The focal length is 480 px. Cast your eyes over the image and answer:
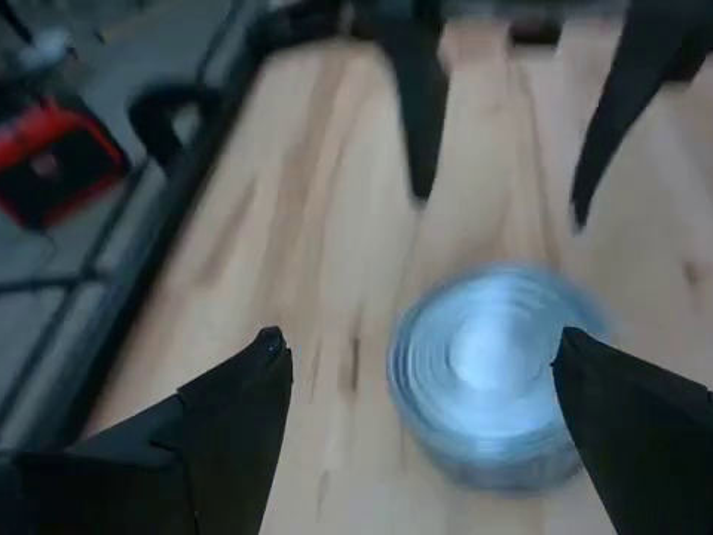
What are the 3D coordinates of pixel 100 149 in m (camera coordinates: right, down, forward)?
(-1.135, -0.524, 2.177)

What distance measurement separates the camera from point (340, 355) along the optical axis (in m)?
0.245

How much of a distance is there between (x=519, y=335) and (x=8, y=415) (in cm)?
187.7

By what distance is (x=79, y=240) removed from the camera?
2105 millimetres

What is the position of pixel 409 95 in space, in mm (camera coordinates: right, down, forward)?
(23, -73, 204)

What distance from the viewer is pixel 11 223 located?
2.406 metres

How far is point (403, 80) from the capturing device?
0.203m

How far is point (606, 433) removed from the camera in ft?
0.270

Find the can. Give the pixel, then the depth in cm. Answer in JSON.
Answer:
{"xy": [493, 370], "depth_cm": 17.4}

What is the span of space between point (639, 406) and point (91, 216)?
247.3 cm

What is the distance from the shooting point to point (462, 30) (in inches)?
16.60

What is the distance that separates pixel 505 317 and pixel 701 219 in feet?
0.404

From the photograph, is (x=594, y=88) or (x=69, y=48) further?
(x=69, y=48)

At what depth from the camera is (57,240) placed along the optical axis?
7.099ft

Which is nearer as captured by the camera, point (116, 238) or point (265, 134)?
point (265, 134)

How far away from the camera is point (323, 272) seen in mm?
286

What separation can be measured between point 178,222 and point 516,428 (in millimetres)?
287

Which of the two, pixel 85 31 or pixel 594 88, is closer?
pixel 594 88
